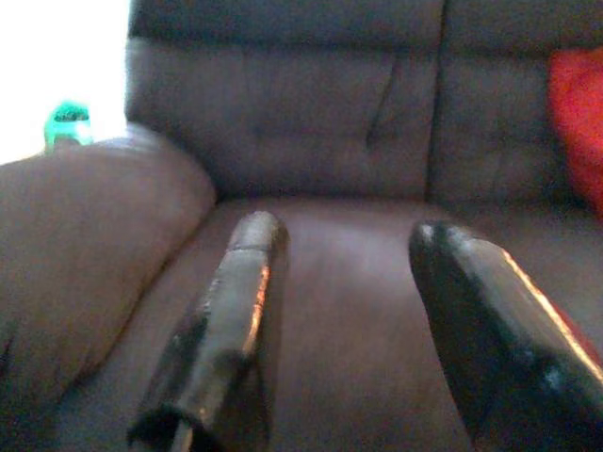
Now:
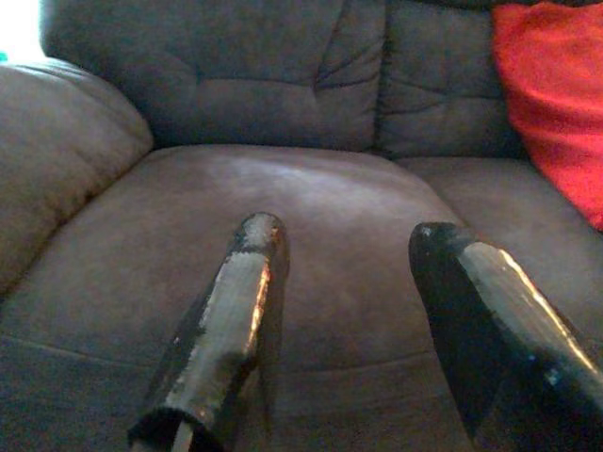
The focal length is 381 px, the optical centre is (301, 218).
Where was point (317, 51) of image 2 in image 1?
[369, 107]
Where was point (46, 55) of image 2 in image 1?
[130, 122]
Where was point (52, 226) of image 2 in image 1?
[137, 294]
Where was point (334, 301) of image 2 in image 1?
[387, 373]
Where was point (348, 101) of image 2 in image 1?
[399, 152]
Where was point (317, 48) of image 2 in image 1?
[368, 104]
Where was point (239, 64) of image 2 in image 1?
[296, 123]
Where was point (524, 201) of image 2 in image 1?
[587, 261]
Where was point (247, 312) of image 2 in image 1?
on the gripper
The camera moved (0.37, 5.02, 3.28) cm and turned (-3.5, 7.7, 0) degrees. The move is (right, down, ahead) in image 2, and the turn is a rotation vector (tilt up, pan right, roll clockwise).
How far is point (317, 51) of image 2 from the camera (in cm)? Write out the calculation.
In image 1: (369, 107)
Lens distortion: small
Without the rotation = (369, 107) rotated by (3.5, -7.7, 0) degrees = (318, 83)
Shift in y = 83 - 51 = 32 px
Pixels from centre = 83 - 218 = -135 px
Depth = (focal length * move down - pixels from centre * move ahead) / shift = (381 * 5.02 - (-135) * 3.28) / 32 = (1912.62 - (-442.8)) / 32 = 2355.42 / 32 = 73.6 cm
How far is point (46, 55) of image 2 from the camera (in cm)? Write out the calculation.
In image 1: (130, 122)
Lens distortion: small
Without the rotation = (130, 122) rotated by (3.5, -7.7, 0) degrees = (60, 89)
Shift in y = 89 - 55 = 34 px
Pixels from centre = 89 - 218 = -129 px
Depth = (focal length * move down - pixels from centre * move ahead) / shift = (381 * 5.02 - (-129) * 3.28) / 34 = (1912.62 - (-423.12)) / 34 = 2335.74 / 34 = 68.7 cm
